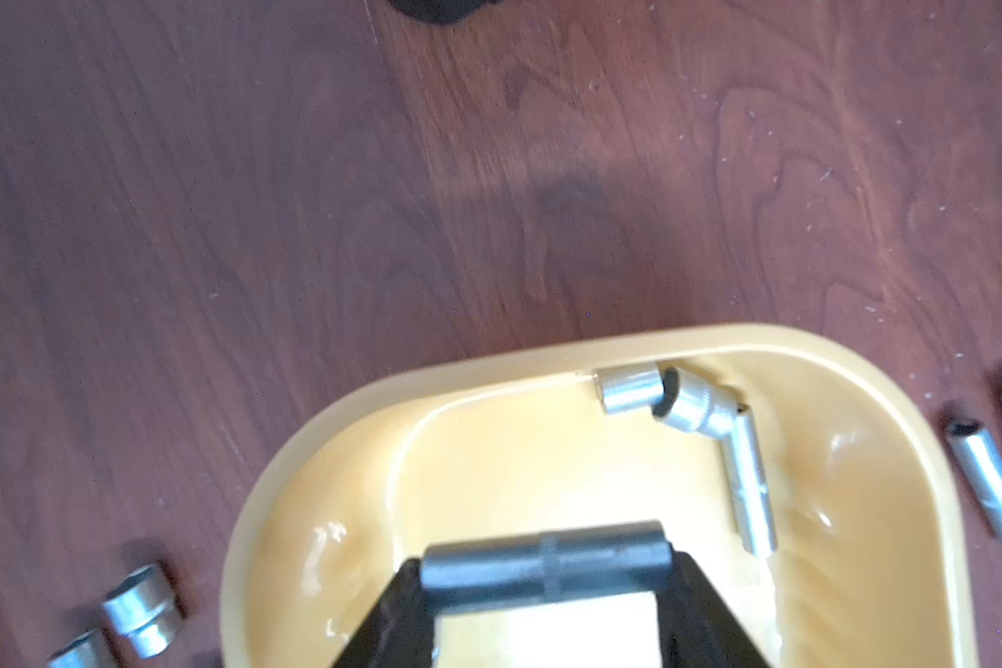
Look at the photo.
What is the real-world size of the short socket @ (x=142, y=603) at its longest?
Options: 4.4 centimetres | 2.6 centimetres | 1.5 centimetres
2.6 centimetres
